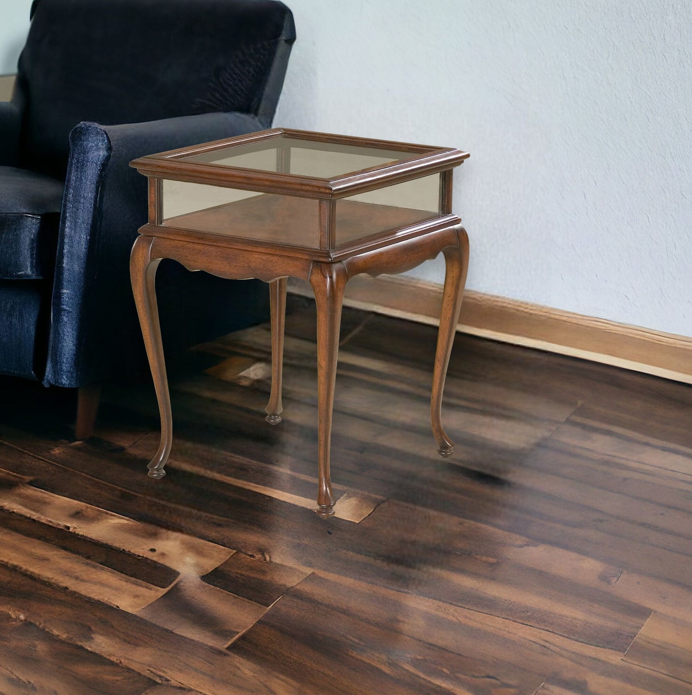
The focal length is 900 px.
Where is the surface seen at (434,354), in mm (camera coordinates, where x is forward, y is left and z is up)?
(2182, -213, -17)

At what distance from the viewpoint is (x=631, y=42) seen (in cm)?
190

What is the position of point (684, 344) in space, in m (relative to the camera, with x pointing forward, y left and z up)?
(1.97, -0.74, 0.01)

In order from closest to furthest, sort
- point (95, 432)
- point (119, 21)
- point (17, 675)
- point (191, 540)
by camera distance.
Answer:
point (17, 675) < point (191, 540) < point (95, 432) < point (119, 21)

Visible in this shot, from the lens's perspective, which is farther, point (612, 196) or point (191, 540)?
point (612, 196)

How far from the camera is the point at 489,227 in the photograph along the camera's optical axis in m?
2.18

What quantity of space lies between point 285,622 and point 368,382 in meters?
0.86

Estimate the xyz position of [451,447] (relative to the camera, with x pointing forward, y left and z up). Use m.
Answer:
(1.68, -0.20, -0.19)

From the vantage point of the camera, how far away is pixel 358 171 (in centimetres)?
135

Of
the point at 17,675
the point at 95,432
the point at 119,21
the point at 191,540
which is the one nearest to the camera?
the point at 17,675

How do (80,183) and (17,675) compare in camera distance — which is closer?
(17,675)

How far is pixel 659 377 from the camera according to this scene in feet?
6.59

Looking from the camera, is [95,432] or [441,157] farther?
[95,432]

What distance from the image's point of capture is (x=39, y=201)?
161 centimetres

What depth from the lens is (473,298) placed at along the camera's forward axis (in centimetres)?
222

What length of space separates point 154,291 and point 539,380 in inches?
36.9

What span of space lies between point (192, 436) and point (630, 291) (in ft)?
3.36

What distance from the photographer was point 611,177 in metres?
1.99

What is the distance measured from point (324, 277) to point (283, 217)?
14 centimetres

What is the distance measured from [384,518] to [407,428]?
348mm

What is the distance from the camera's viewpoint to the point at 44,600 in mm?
1234

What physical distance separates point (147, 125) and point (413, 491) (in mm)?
817

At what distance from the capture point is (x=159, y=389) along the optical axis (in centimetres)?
154
